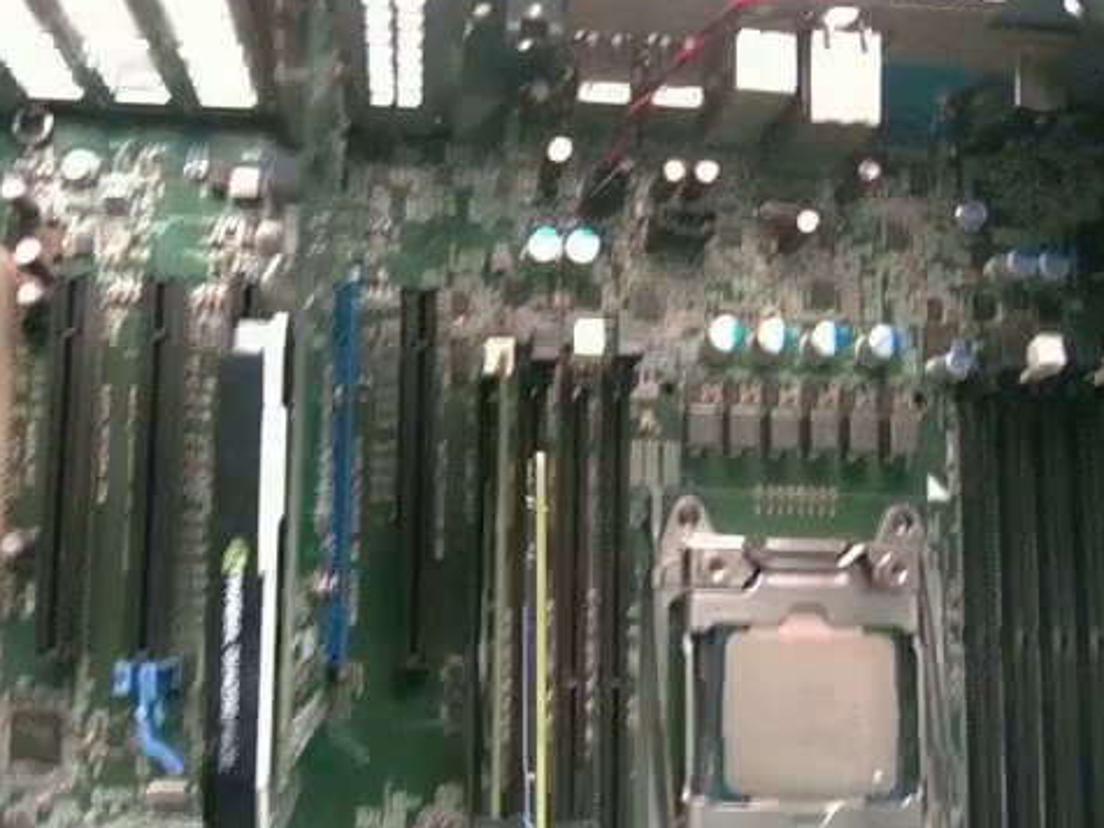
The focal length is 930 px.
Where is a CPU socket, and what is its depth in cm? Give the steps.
Position in the image: (798, 694)
Edge pixels: (647, 701), (944, 714)
Size in the image = √((944 − 647)² + (714 − 701)²) = 297 px
Physical size ≈ 7.5 cm
Distance from the camera = focal length × physical size / size in the image = 930 × 7.5 / 297 = 23.5 cm
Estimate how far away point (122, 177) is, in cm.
22.6
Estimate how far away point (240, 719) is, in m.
0.150
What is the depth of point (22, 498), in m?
0.216
